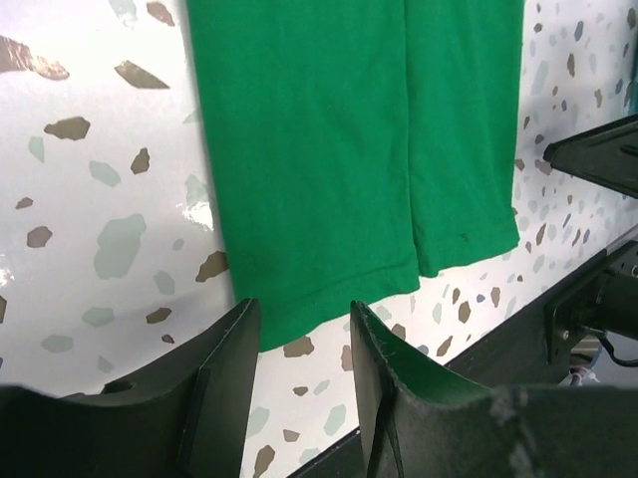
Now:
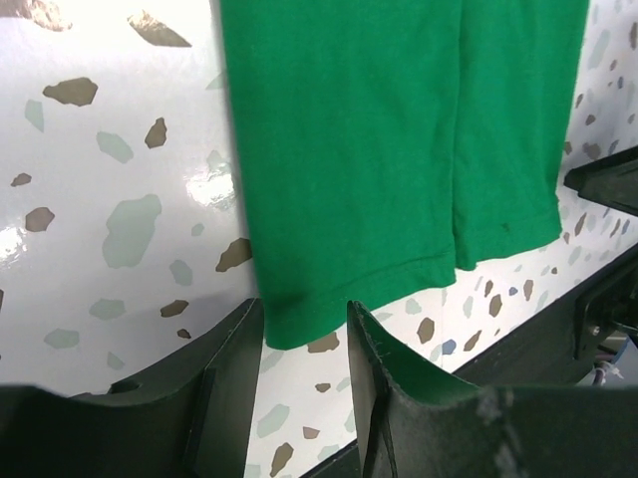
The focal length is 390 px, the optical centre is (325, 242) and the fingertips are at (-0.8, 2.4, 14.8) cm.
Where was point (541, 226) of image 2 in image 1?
[499, 235]
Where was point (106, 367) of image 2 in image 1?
[96, 370]
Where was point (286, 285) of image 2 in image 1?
[260, 292]
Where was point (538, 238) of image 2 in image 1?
[497, 246]
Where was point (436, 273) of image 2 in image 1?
[400, 280]
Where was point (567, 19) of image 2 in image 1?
[504, 53]
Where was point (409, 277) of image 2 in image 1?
[375, 284]
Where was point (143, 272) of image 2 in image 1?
[130, 282]
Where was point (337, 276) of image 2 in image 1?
[307, 284]
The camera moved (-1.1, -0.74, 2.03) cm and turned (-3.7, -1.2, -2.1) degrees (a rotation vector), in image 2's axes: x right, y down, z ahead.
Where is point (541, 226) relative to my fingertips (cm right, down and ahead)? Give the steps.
In image 1: (499, 235)
Lens distortion: small
Without the rotation = (499, 235) rotated by (3.7, 1.2, 2.1) degrees = (510, 216)
Disparity in x = 510 - 541 = -31 px
Pixels from centre = 510 - 325 = 185 px
Depth = (focal length * move right - pixels from centre * move ahead) / disparity = (390 * (-1.1) - 185 * 2.03) / (-31) = (-429 - 375.55) / (-31) = -804.55 / (-31) = 26.0 cm
Right of the camera ~ 14.6 cm
Down from the camera ~ -1.1 cm
Offset = (right, down, depth) - fingertips = (14.6, -1.1, 26.0) - (-0.8, 2.4, 14.8) = (15.4, -3.5, 11.2) cm
Between the fingers? no
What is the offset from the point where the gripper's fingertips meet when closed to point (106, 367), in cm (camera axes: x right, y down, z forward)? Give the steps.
In image 1: (96, 370)
Lens distortion: small
Without the rotation = (96, 370) rotated by (3.7, 1.2, 2.1) degrees = (107, 333)
Disparity in y = 333 - 367 = -34 px
Pixels from centre = 333 - 242 = 91 px
Depth = (focal length * move down - pixels from centre * move ahead) / disparity = (390 * (-0.74) - 91 * 2.03) / (-34) = (-288.6 - 184.73) / (-34) = -473.33 / (-34) = 13.9 cm
Right of the camera = (x - centre x) * depth / focal length = (106 - 325) * 13.9 / 390 = -7.8 cm
Down from the camera = (y - centre y) * depth / focal length = (367 - 242) * 13.9 / 390 = 4.5 cm
Offset = (right, down, depth) - fingertips = (-7.8, 4.5, 13.9) - (-0.8, 2.4, 14.8) = (-7.0, 2.1, -0.9) cm
Between the fingers? no
